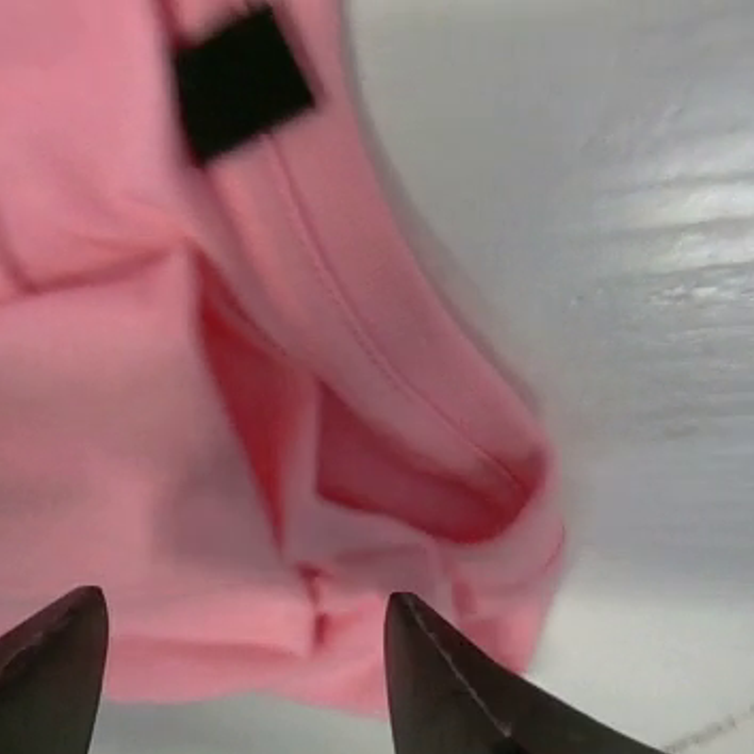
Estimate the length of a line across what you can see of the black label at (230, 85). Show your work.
Real span ~ 1.8 cm
Endpoints: (179, 112), (293, 53)
Span in the image = sqrt((293 - 179)**2 + (112 - 53)**2) = 128 px
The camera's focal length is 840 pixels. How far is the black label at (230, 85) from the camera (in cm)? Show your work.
Distance from the camera = focal length * real span / span in the image = 840 * 1.8 / 128 = 11.8 cm
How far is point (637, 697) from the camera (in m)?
0.192
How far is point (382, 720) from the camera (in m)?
0.218
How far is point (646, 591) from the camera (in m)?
0.170
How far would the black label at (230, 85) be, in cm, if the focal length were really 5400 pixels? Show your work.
Distance from the camera = focal length * real span / span in the image = 5400 * 1.8 / 128 = 75.9 cm
